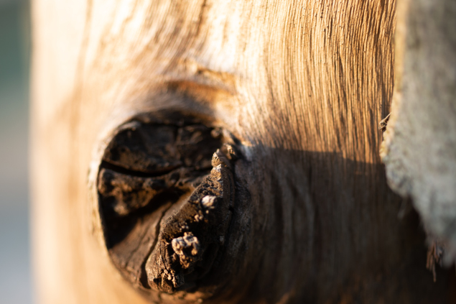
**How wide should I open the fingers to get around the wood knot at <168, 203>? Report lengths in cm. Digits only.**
2.8

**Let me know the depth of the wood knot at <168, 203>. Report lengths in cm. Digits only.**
11.6

